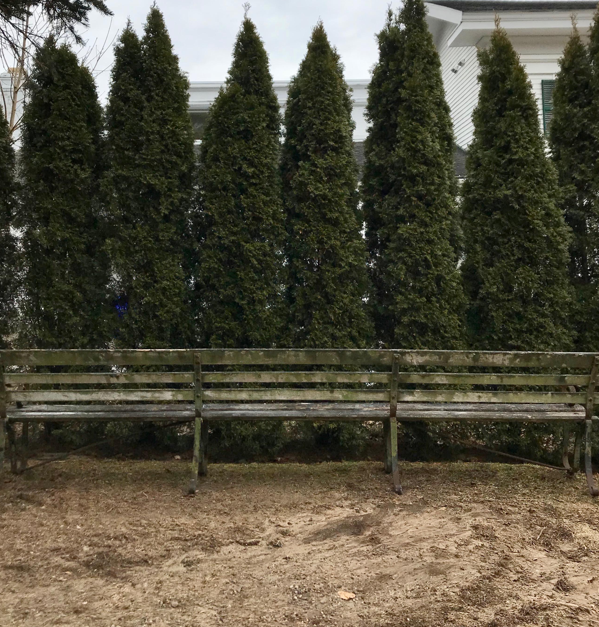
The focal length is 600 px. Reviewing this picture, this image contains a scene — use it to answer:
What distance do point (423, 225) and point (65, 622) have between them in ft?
13.9

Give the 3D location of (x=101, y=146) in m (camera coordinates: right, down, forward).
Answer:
(-1.84, -1.56, 5.56)

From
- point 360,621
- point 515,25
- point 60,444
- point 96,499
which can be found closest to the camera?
point 360,621

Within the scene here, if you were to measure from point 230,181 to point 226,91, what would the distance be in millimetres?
878

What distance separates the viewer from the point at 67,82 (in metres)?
5.38

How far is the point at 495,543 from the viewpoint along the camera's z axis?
3.38 meters

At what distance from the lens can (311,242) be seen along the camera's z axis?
5438 mm

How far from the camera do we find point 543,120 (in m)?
11.7

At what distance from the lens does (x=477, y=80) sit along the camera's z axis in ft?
19.4

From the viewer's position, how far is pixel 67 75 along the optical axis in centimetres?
538

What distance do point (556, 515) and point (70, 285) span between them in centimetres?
427

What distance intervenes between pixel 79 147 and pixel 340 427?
11.3 feet

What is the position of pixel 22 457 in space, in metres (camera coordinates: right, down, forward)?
(-2.15, 1.11, 4.62)

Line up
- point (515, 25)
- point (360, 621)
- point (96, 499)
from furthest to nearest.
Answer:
point (515, 25)
point (96, 499)
point (360, 621)

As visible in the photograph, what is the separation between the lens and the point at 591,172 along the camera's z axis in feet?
18.8

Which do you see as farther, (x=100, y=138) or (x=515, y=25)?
(x=515, y=25)

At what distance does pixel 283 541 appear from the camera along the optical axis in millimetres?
3456

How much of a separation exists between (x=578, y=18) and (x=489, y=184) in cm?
837

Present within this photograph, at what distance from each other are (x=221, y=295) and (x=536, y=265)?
115 inches

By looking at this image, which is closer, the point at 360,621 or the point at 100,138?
the point at 360,621

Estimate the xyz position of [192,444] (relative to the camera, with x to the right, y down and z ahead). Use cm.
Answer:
(-96, 117, 536)

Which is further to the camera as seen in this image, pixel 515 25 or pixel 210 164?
pixel 515 25

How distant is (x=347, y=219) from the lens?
5.53m
